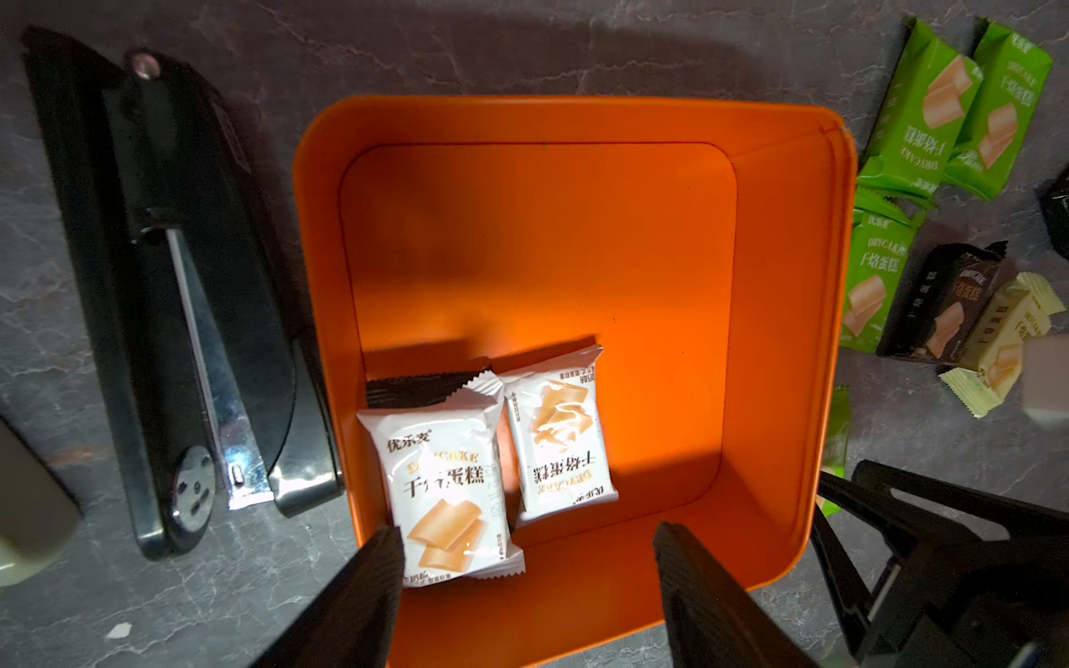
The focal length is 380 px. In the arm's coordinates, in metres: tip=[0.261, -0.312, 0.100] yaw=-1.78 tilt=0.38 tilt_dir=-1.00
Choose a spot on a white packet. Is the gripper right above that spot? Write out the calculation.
White packet: at (551, 395)
Spot straight below the gripper: (494, 444)
Error right in the picture ≈ 0.029 m
Error up in the picture ≈ 0.008 m
Picture right, in the arm's axes = (cos(yaw), sin(yaw)) = (cos(-1.78), sin(-1.78)) = (-0.208, -0.978)
Picture up, in the arm's axes = (-sin(yaw), cos(yaw)) = (0.978, -0.208)
Move = error right × picture right + error up × picture up = 0.029 × (-0.208, -0.978) + 0.008 × (0.978, -0.208) = (0.002, -0.030) m
Goal = tip + move = (0.261, -0.312) + (0.002, -0.030) = (0.263, -0.342) m
Length of the move = √(0.002² + (-0.030)²) = 0.030 m
Lined up (within 0.02 m)? 0.030 ≥ 0.02, so no
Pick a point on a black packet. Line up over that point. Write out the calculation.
Black packet: at (952, 288)
Spot straight below the gripper: (494, 444)
Error right in the picture ≈ 0.276 m
Error up in the picture ≈ 0.045 m
Picture right, in the arm's axes = (cos(yaw), sin(yaw)) = (cos(-1.78), sin(-1.78)) = (-0.208, -0.978)
Picture up, in the arm's axes = (-sin(yaw), cos(yaw)) = (0.978, -0.208)
Move = error right × picture right + error up × picture up = 0.276 × (-0.208, -0.978) + 0.045 × (0.978, -0.208) = (-0.013, -0.279) m
Goal = tip + move = (0.261, -0.312) + (-0.013, -0.279) = (0.248, -0.591) m
Length of the move = √((-0.013)² + (-0.279)²) = 0.279 m
Already lined up (within 0.02 m)? 0.279 ≥ 0.02, so no
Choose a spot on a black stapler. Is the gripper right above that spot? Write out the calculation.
Black stapler: at (202, 349)
Spot straight below the gripper: (494, 444)
Error right in the picture ≈ -0.095 m
Error up in the picture ≈ 0.038 m
Picture right, in the arm's axes = (cos(yaw), sin(yaw)) = (cos(-1.78), sin(-1.78)) = (-0.208, -0.978)
Picture up, in the arm's axes = (-sin(yaw), cos(yaw)) = (0.978, -0.208)
Move = error right × picture right + error up × picture up = -0.095 × (-0.208, -0.978) + 0.038 × (0.978, -0.208) = (0.057, 0.085) m
Goal = tip + move = (0.261, -0.312) + (0.057, 0.085) = (0.318, -0.227) m
Length of the move = √(0.057² + 0.085²) = 0.102 m
Lined up (within 0.02 m)? 0.102 ≥ 0.02, so no
